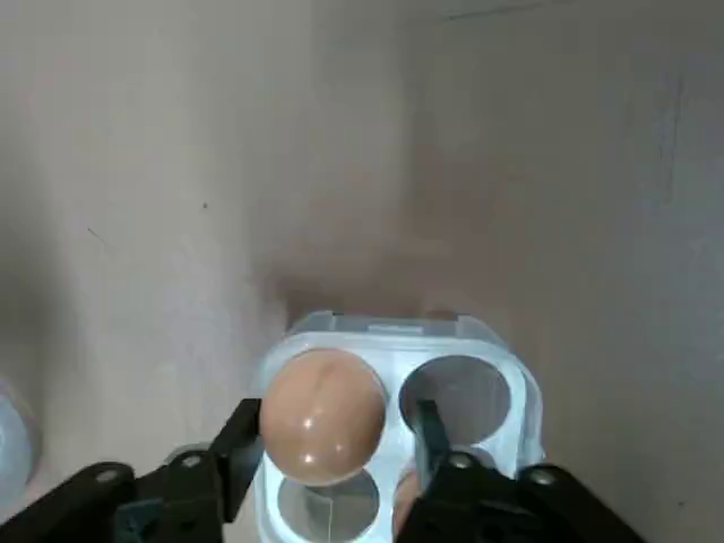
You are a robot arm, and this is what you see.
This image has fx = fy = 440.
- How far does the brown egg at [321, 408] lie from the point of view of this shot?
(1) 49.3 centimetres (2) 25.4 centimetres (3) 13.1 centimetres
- (3) 13.1 centimetres
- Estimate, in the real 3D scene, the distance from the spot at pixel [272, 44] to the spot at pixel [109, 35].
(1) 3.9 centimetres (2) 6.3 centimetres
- (2) 6.3 centimetres
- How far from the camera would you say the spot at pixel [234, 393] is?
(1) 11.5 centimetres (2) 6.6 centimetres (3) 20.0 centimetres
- (3) 20.0 centimetres
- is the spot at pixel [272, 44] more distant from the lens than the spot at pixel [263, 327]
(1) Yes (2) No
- (2) No
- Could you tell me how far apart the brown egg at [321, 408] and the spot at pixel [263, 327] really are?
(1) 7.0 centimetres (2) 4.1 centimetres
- (1) 7.0 centimetres
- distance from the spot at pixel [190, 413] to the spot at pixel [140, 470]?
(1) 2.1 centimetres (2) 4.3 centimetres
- (2) 4.3 centimetres
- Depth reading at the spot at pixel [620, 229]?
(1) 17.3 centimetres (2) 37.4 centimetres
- (1) 17.3 centimetres
